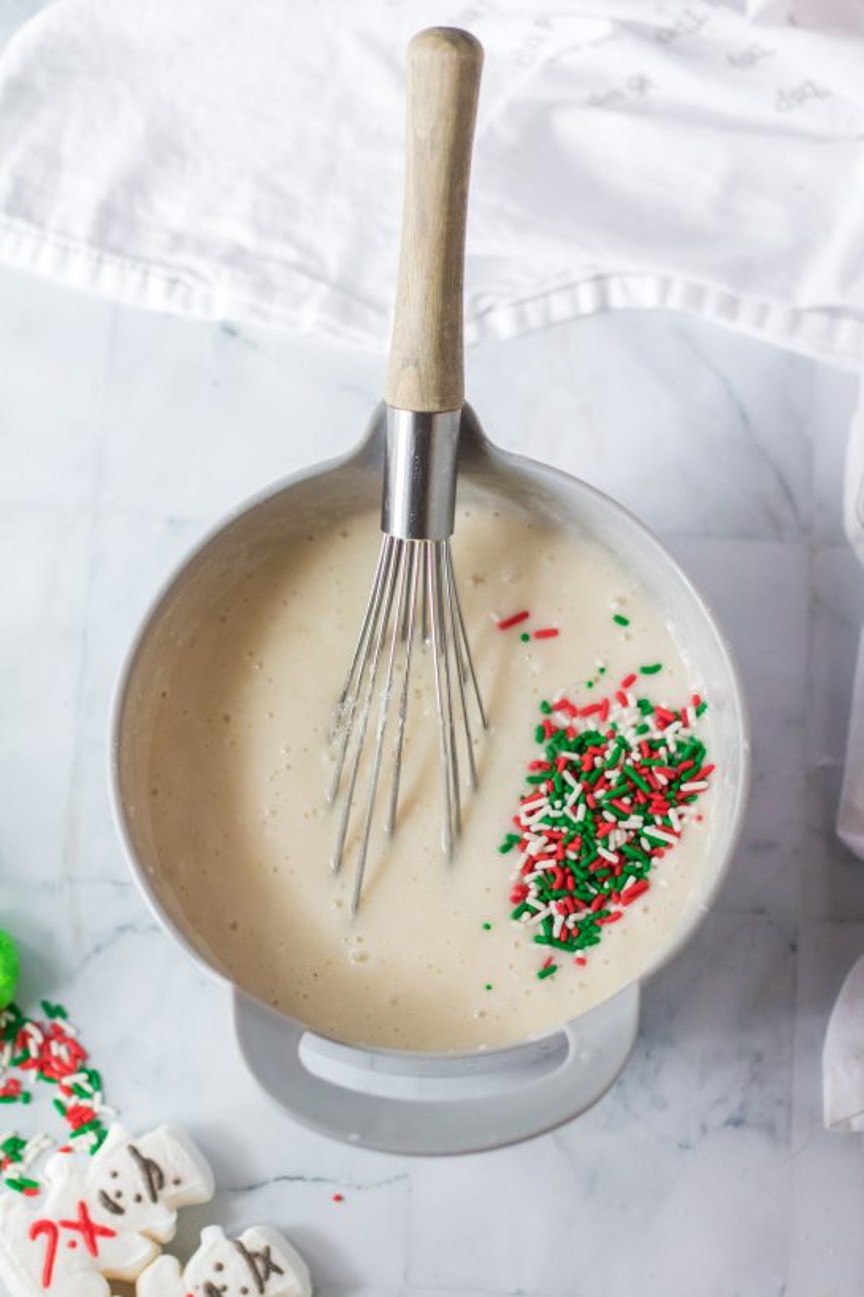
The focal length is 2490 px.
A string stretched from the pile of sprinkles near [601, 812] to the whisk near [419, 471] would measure 125 millimetres.
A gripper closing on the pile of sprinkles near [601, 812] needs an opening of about 48 millimetres.
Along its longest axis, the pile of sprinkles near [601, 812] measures 102 millimetres.
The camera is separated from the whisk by 710 millimetres.
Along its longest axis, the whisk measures 253 millimetres.
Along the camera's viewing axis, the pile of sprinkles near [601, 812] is 760 millimetres out.
